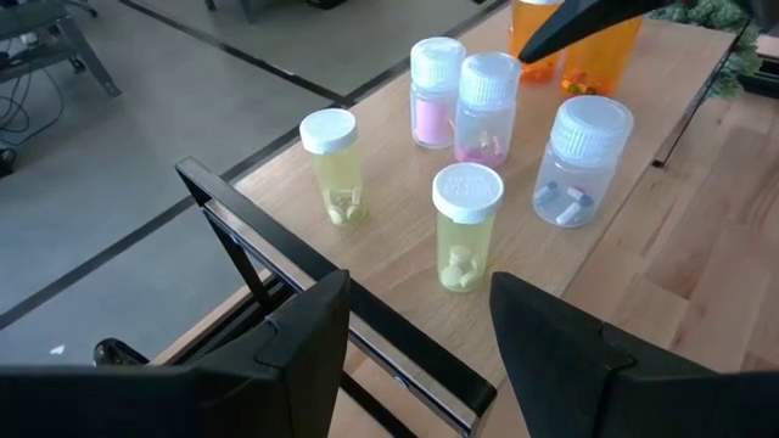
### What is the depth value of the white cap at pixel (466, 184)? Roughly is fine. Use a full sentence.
The camera is separated from the white cap at pixel (466, 184) by 0.15 m.

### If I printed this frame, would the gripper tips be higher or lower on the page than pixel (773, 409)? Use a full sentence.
The gripper tips are higher in the frame.

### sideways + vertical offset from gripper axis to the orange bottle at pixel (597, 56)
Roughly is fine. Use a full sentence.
The sideways and vertical offset from the gripper's axis to the orange bottle at pixel (597, 56) is 0.13 m to the right and 0.07 m up.

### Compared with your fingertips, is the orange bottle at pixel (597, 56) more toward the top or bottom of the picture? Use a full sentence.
The orange bottle at pixel (597, 56) is nearer the top of the picture than the fingertips.

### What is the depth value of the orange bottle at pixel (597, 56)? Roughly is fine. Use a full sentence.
The camera is separated from the orange bottle at pixel (597, 56) by 0.27 m.

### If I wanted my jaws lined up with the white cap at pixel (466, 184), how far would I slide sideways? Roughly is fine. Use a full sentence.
Seen from the wrist camera, the white cap at pixel (466, 184) is offset from the fingertips by 0.02 m to the right.

